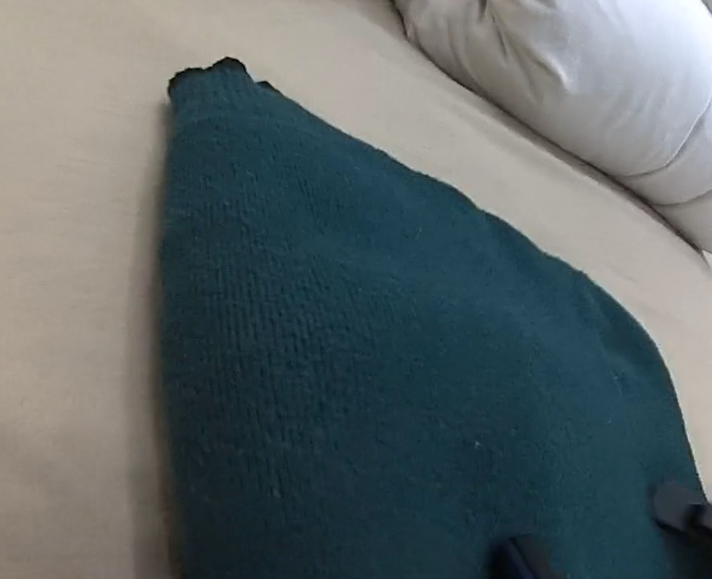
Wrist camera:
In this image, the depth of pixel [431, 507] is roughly 95 mm.
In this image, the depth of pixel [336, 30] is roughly 310 mm.
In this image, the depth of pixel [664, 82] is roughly 328 mm.
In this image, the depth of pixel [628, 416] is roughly 176 mm.
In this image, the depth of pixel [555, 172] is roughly 369 mm.
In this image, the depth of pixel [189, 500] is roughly 87 mm.
